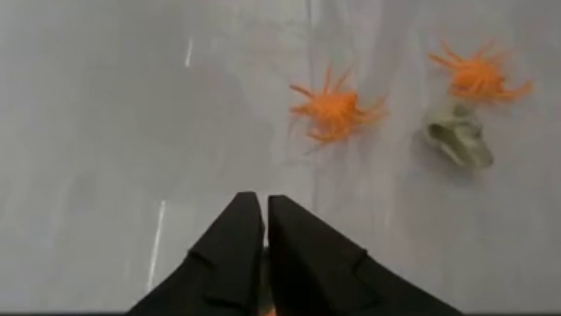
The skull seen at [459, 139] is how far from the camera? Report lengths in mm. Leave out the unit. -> 150
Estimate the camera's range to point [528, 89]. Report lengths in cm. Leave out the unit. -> 17.5
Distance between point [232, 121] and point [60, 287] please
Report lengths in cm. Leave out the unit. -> 7.5
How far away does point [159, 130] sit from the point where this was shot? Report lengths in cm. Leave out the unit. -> 15.8
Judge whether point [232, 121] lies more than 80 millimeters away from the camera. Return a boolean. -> true
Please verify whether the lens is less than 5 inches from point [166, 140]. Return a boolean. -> false
